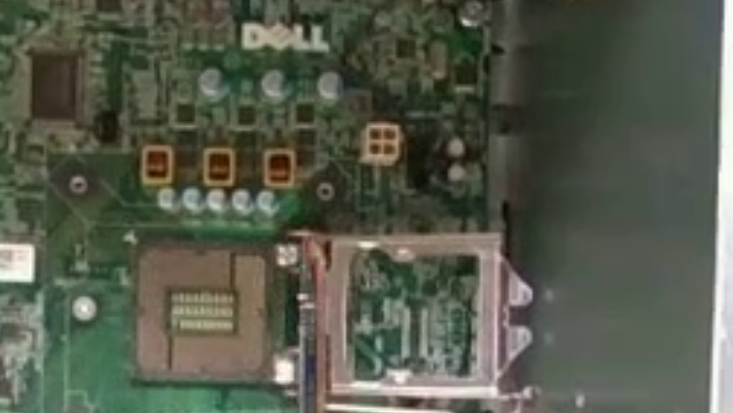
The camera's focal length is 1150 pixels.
Q1. Check whether the width of the square processor socket @ x=202, y=315 is under 10 centimeters.
A1. Yes.

